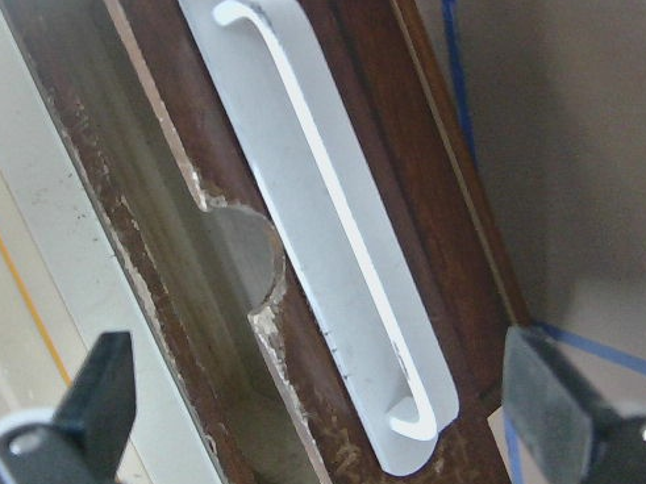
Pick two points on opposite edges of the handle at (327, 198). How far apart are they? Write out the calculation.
Real size: about 3.5 cm
Edges: (274, 221), (372, 179)
Size in the image = sqrt((372 - 274)^2 + (221 - 179)^2) = 107 px
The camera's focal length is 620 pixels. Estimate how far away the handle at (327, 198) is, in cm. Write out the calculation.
Distance from the camera = focal length * real size / size in the image = 620 * 3.5 / 107 = 20.3 cm
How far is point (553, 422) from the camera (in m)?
0.118
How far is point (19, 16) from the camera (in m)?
0.255
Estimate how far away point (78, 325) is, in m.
0.263
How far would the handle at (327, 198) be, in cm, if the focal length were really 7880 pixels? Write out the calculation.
Distance from the camera = focal length * real size / size in the image = 7880 * 3.5 / 107 = 257.8 cm
